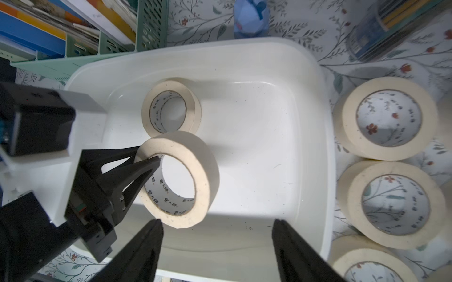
**Still short of the roll @ (385, 118) after the jaws advance 9cm straight ahead? (yes/no)**
yes

**Does the roll @ (385, 118) appear on the right-hand side relative to the gripper? (yes/no)**
yes

